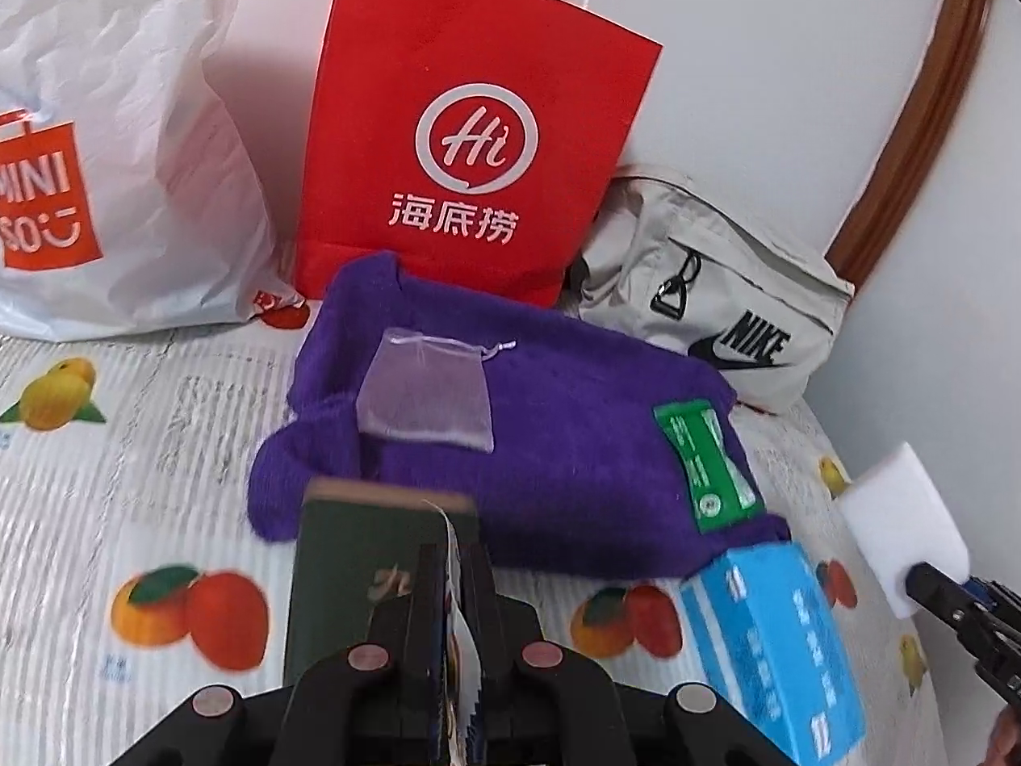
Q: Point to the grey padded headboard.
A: Can't see any grey padded headboard
Q: open gripper how much for the sheer pouch? Roughly is fine. Spell it out.
A: Eighty-seven millimetres
Q: Give the pixel coordinates of the blue tissue pack.
A: <776, 651>
Q: Find a white Miniso bag and give the pixel.
A: <85, 139>
Q: What's the camera depth reading for the red paper bag at pixel <470, 147>? Roughly is fine. Spell it out.
A: Three hundred three millimetres
